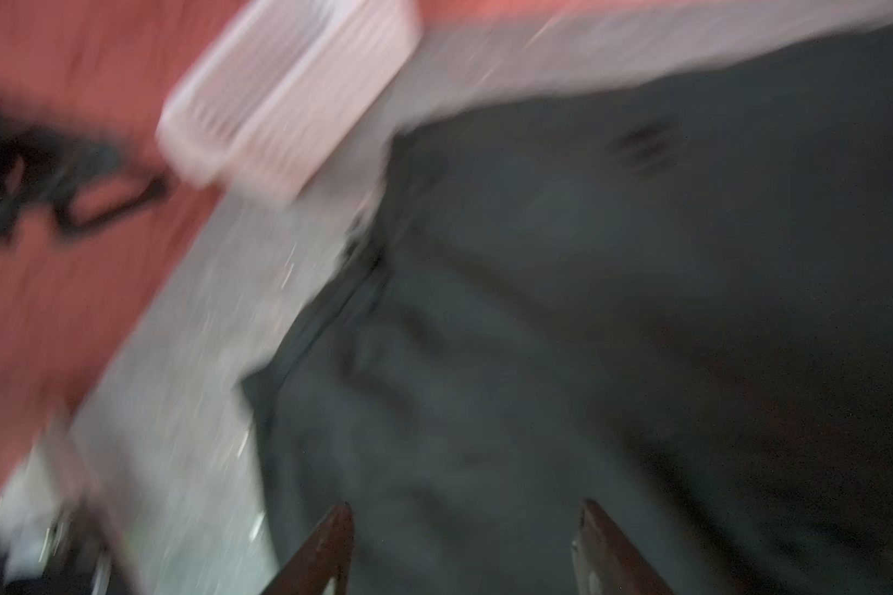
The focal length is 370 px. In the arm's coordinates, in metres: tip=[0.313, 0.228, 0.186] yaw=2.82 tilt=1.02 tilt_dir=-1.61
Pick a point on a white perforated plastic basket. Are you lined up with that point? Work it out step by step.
White perforated plastic basket: pixel (260, 126)
Spot straight below the gripper: (559, 525)
Offset right in the picture ~ -0.257 m
Offset up in the picture ~ 0.364 m
Picture right, in the arm's axes = (cos(yaw), sin(yaw)) = (cos(2.82), sin(2.82)) = (-0.949, 0.316)
Picture up, in the arm's axes = (-sin(yaw), cos(yaw)) = (-0.316, -0.949)
Move = offset right * picture right + offset up * picture up = -0.257 * (-0.949, 0.316) + 0.364 * (-0.316, -0.949) = (0.129, -0.427) m
New position = tip + move = (0.313, 0.228) + (0.129, -0.427) = (0.442, -0.199) m
Length of the move = sqrt(0.129**2 + (-0.427)**2) = 0.446 m
Lined up (within 0.02 m)? 0.446 >= 0.02, so no
